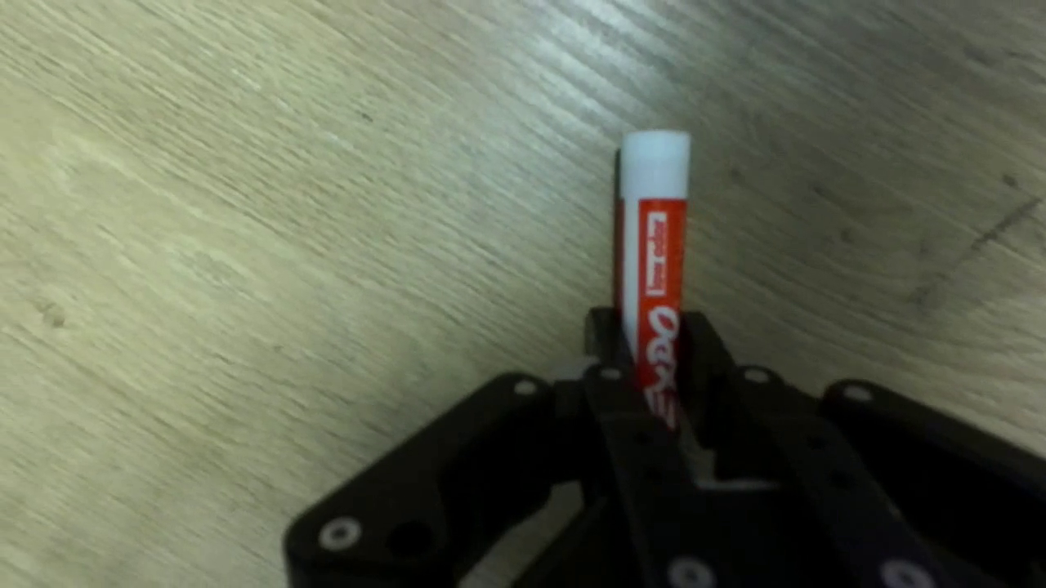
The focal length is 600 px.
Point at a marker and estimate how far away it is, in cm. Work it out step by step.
Location: (655, 149)
Opposite edges: (621, 278), (681, 281)
Span in pixels = sqrt((681 - 621)**2 + (281 - 278)**2) = 60 px
Real span ~ 1.6 cm
Distance = focal length * real span / span in pixels = 600 * 1.6 / 60 = 16.0 cm
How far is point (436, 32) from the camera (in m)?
0.172
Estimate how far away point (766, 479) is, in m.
0.102
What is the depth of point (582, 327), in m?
0.180
